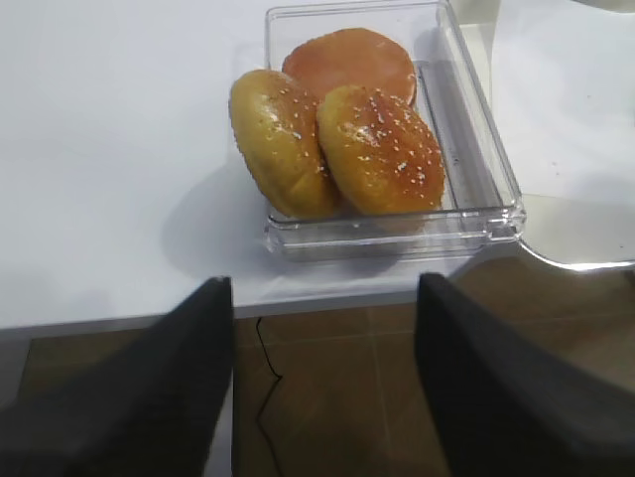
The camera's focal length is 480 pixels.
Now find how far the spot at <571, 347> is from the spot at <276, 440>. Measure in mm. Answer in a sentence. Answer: A straight line from the spot at <276, 440> to the spot at <571, 347> would be 640 mm long.
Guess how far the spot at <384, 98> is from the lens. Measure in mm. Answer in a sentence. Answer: The depth of the spot at <384, 98> is 255 mm.
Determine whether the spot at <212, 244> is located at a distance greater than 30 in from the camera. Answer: Nope.
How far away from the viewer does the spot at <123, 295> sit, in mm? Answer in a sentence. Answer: The camera sees the spot at <123, 295> at a depth of 283 mm.
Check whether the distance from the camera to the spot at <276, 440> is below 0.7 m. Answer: Nope.
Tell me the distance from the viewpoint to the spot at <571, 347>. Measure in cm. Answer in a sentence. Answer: From the viewpoint of this photo, the spot at <571, 347> is 103.0 cm away.
